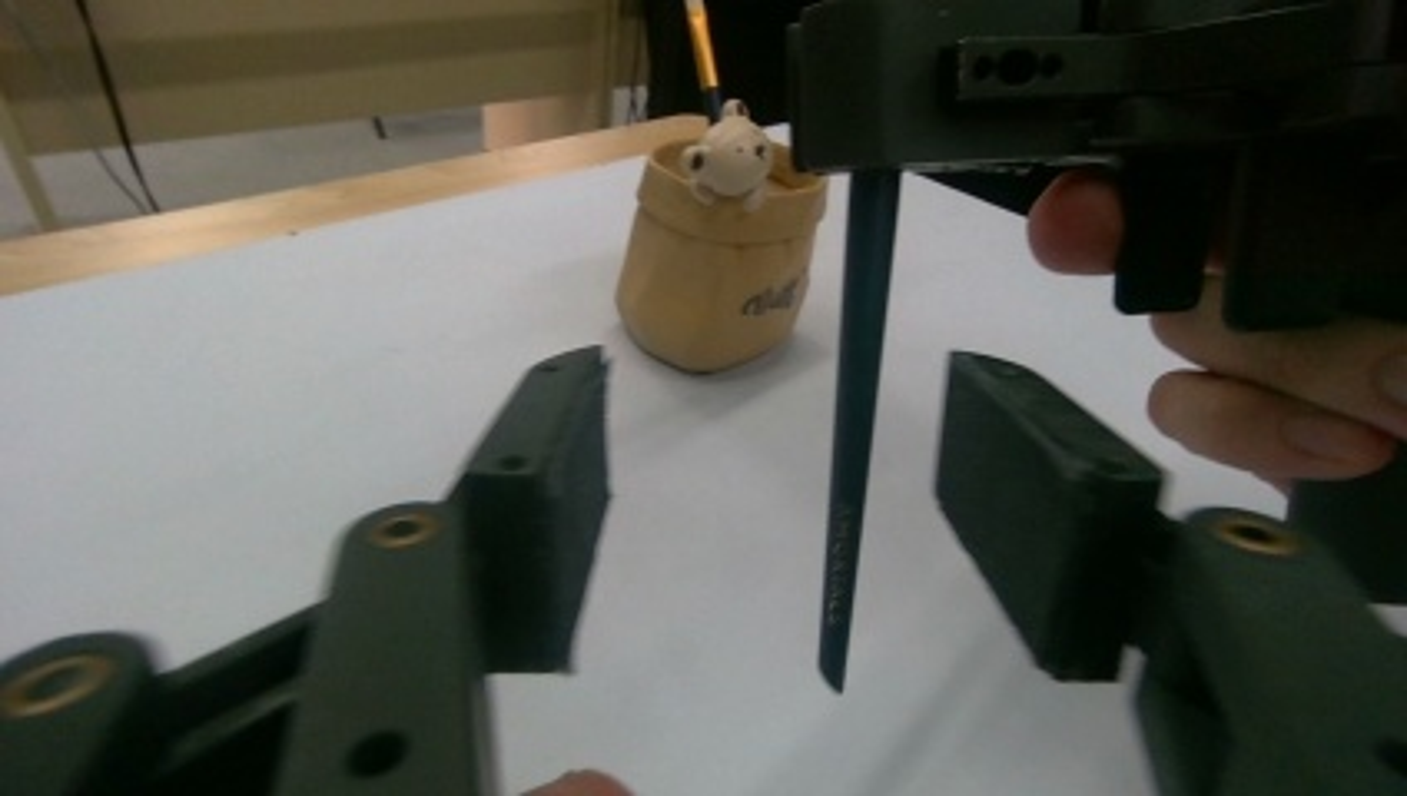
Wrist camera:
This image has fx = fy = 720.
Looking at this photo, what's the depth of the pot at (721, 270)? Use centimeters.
27.2 cm
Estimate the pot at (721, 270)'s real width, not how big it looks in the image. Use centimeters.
7.4 cm
